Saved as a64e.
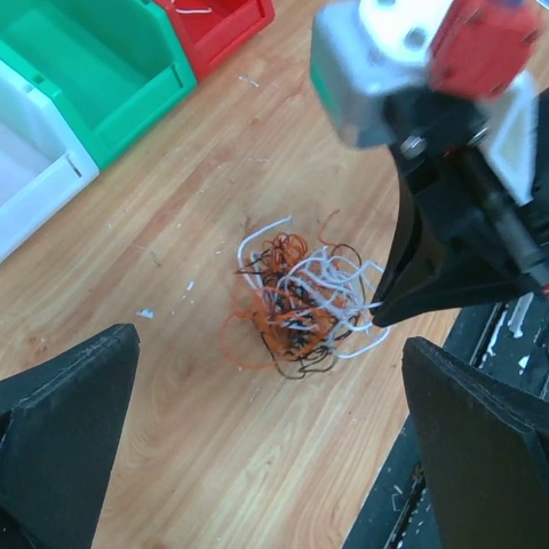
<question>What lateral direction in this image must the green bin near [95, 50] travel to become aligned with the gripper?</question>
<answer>right</answer>
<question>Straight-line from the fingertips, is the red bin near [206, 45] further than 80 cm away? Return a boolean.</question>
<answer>false</answer>
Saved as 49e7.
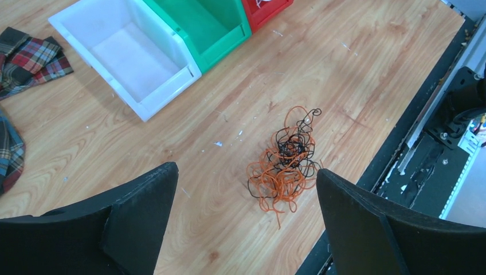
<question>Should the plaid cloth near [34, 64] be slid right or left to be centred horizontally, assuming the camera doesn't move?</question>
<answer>right</answer>
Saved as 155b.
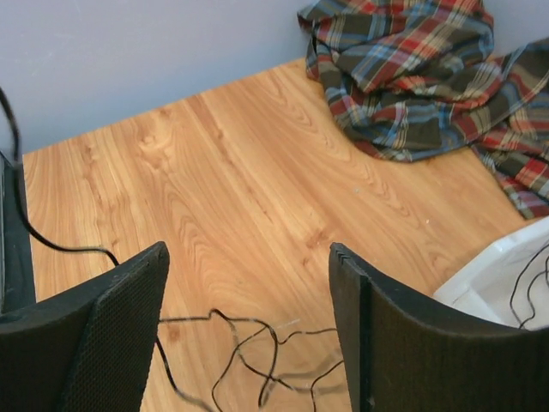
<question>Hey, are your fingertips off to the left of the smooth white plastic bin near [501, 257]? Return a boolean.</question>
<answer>true</answer>
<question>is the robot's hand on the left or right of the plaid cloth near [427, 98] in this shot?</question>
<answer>left</answer>
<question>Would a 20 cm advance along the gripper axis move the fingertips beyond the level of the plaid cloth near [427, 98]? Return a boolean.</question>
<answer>false</answer>
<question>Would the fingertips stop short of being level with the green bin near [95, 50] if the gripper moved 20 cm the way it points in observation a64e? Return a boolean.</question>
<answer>true</answer>
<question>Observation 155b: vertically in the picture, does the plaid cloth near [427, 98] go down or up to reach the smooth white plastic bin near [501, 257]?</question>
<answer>down</answer>
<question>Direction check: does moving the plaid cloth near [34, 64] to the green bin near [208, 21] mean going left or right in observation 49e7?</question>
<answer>right</answer>
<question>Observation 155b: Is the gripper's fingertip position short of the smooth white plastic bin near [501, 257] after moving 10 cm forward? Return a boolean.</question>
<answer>false</answer>
